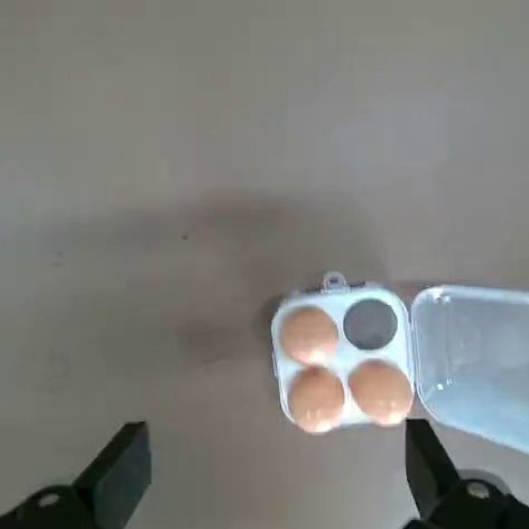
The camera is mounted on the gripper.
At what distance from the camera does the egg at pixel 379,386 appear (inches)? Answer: About 12.8in.
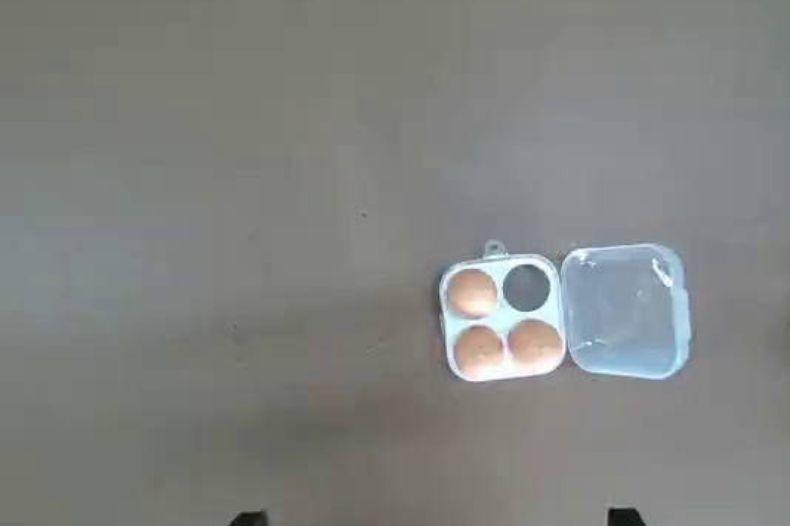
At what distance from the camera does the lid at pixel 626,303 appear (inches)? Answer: About 18.8in.
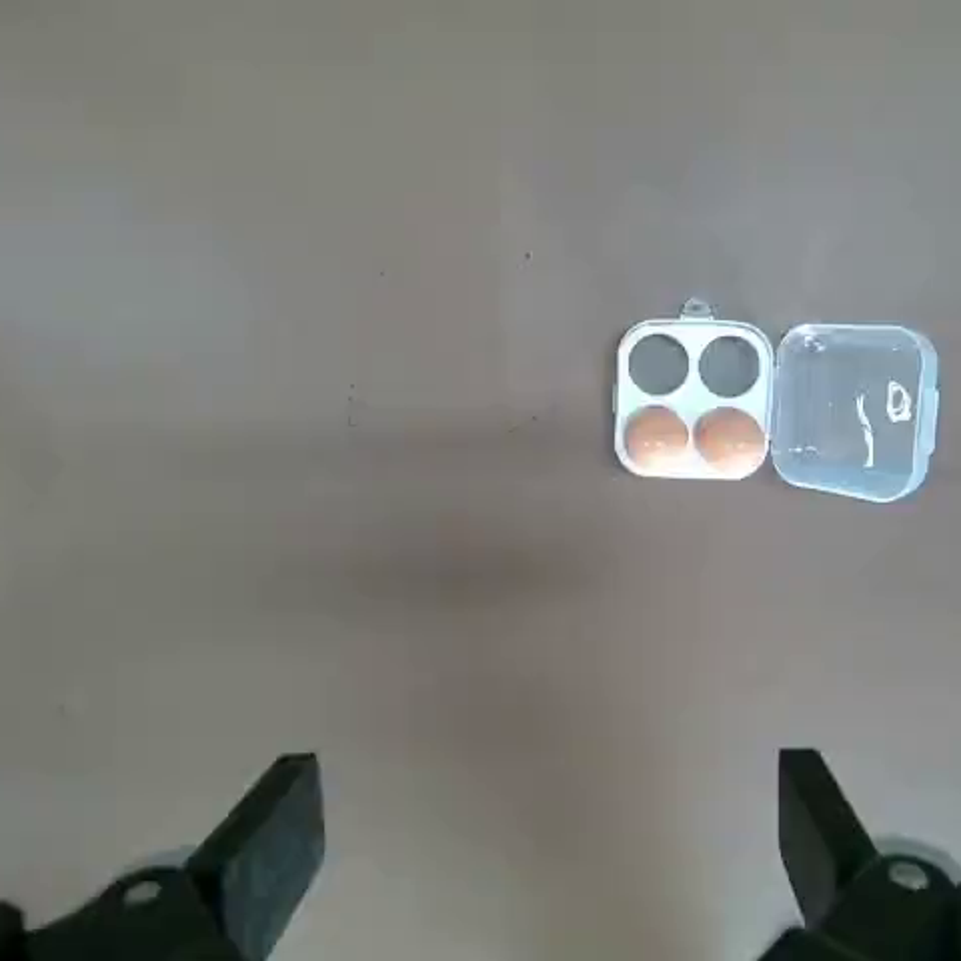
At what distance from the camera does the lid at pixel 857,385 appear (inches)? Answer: About 19.5in.
